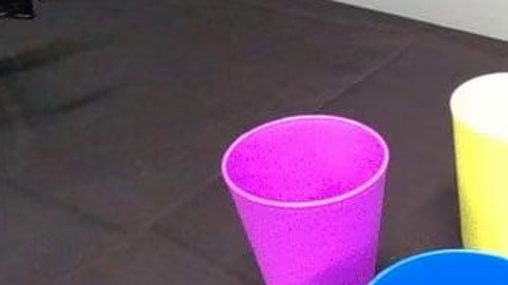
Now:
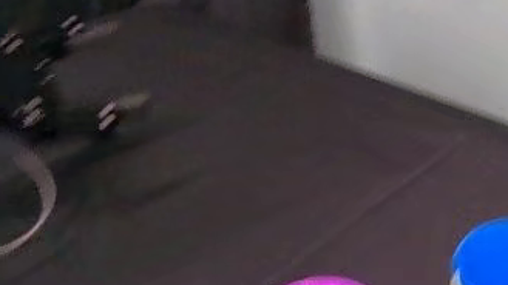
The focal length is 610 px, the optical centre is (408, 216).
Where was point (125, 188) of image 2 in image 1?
[40, 99]
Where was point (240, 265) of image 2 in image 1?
[188, 159]
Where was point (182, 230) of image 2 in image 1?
[115, 132]
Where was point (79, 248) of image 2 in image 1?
out of view
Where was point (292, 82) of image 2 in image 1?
[219, 2]
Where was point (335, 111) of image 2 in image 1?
[272, 25]
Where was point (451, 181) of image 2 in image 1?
[407, 76]
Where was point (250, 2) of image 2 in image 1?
out of view
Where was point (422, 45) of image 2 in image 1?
out of view
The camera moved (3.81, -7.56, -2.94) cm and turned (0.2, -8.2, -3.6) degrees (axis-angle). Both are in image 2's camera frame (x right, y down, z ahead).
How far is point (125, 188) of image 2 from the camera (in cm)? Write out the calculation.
In image 1: (40, 99)
Lens distortion: small
Without the rotation = (40, 99) rotated by (-0.2, 8.2, 3.6) degrees = (158, 91)
Parallax in y = 91 − 188 = -97 px
Pixels from centre = 91 − 216 = -125 px
Depth = (focal length × move down − pixels from centre × move ahead) / parallax = (610 × (-7.56) − (-125) × (-2.94)) / (-97) = (-4611.6 − 367.5) / (-97) = -4979.1 / (-97) = 51.3 cm
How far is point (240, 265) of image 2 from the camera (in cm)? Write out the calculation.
In image 1: (188, 159)
Lens distortion: small
Without the rotation = (188, 159) rotated by (-0.2, 8.2, 3.6) degrees = (286, 153)
Parallax in y = 153 − 265 = -112 px
Pixels from centre = 153 − 216 = -63 px
Depth = (focal length × move down − pixels from centre × move ahead) / parallax = (610 × (-7.56) − (-63) × (-2.94)) / (-112) = (-4611.6 − 185.22) / (-112) = -4796.82 / (-112) = 42.8 cm
